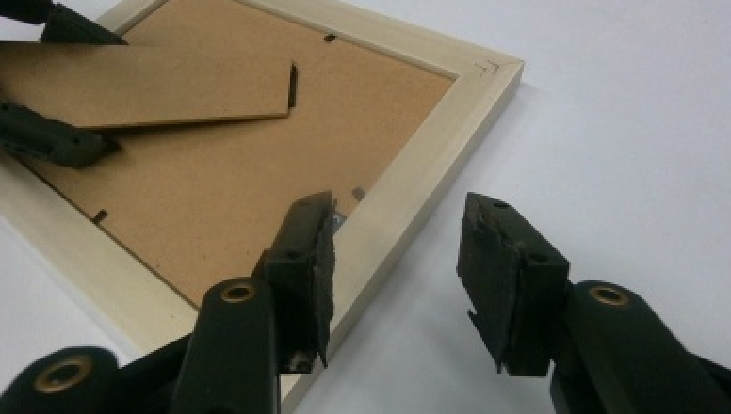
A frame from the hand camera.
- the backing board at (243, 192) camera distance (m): 0.180
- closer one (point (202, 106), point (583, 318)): point (583, 318)
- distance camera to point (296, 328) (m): 0.077
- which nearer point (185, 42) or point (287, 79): point (287, 79)
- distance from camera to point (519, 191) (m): 0.183
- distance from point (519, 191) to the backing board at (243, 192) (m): 0.122
